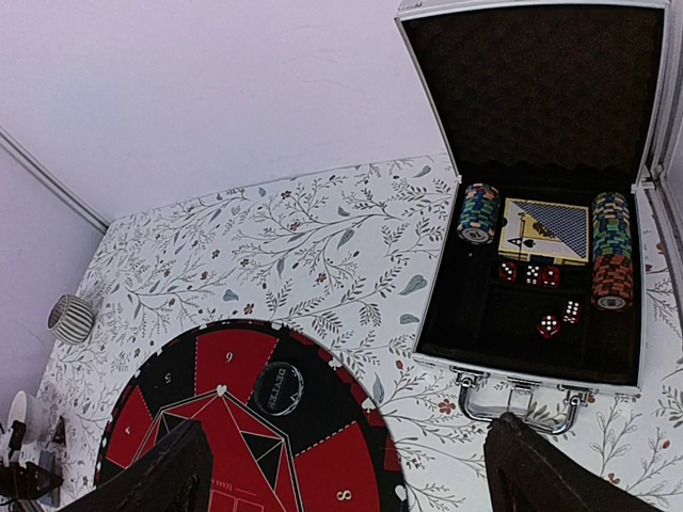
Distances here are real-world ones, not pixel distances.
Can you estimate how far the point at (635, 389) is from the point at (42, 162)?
The distance is about 1.129 meters.
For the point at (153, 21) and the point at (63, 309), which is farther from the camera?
The point at (63, 309) is deeper.
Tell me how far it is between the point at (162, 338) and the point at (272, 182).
Straight line: 0.308 meters.
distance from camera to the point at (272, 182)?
It's about 0.592 meters away.
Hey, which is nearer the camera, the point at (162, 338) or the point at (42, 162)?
The point at (162, 338) is in front.
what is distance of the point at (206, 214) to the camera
0.628 meters from the camera.
